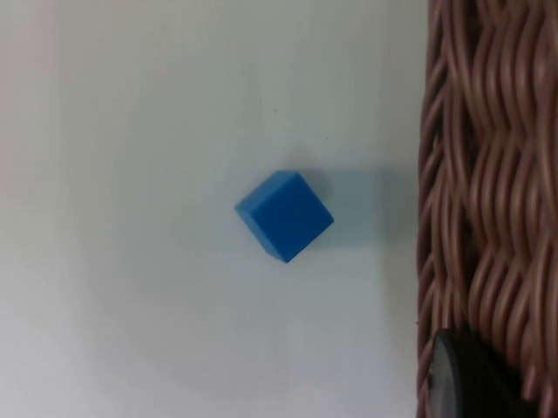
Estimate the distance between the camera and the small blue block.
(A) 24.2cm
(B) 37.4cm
A

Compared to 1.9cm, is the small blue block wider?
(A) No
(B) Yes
B

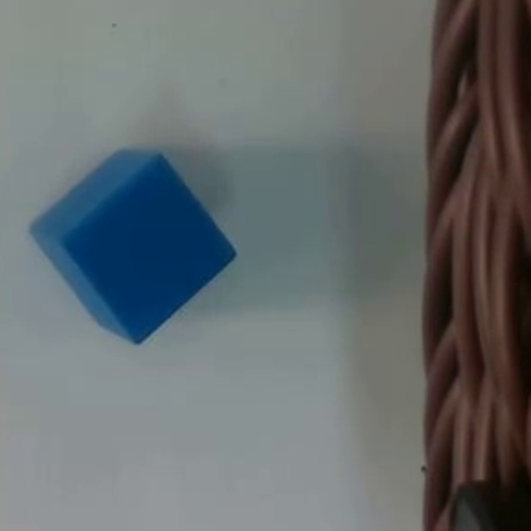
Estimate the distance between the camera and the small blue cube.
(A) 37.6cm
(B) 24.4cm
B

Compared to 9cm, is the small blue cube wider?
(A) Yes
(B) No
B

